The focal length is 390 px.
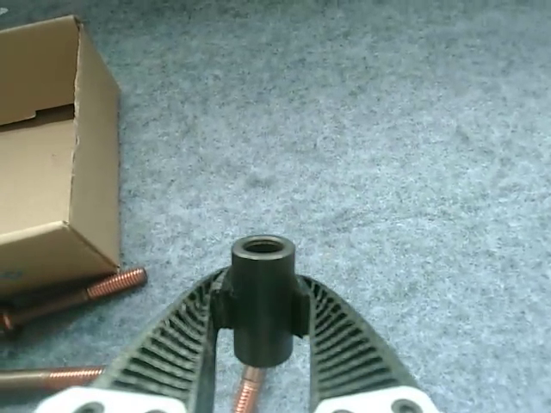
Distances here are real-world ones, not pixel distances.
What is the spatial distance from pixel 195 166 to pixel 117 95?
0.278 feet

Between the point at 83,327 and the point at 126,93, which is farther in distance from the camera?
the point at 126,93

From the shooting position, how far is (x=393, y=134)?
0.24 metres

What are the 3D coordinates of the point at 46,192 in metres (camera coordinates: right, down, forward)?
(-0.144, -0.009, 0.234)

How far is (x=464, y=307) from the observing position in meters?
0.18

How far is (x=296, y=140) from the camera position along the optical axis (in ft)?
0.80

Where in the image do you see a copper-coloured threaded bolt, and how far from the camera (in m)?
[248,389], 0.166 m

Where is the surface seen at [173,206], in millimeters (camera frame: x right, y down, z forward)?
(-65, 0, 225)

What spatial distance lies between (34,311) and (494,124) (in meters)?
0.28

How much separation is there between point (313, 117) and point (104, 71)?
0.14 m

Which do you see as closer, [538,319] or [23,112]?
[538,319]

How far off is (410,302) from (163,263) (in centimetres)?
12.7

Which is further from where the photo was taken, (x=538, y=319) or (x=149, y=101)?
(x=149, y=101)

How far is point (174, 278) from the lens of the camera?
202 mm

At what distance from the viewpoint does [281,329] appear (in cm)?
11.4

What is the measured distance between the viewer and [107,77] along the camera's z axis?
0.26 meters

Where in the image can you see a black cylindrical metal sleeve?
(263, 258)

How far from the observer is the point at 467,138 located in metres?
0.24

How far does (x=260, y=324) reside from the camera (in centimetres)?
11.2
